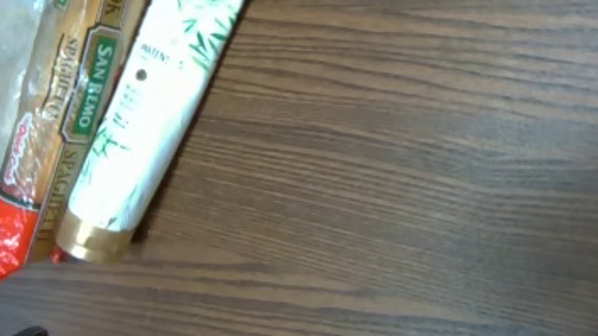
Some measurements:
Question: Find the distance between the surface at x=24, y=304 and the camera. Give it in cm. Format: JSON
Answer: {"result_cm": 47.3}

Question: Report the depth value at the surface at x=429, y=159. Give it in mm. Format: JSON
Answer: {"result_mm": 306}

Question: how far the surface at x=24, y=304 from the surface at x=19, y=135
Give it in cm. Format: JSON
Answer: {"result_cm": 18.3}

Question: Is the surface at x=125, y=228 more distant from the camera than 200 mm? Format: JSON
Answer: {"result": true}

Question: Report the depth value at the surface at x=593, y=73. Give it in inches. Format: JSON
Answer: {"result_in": 10.5}

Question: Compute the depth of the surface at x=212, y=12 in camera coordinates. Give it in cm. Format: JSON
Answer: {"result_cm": 34.6}

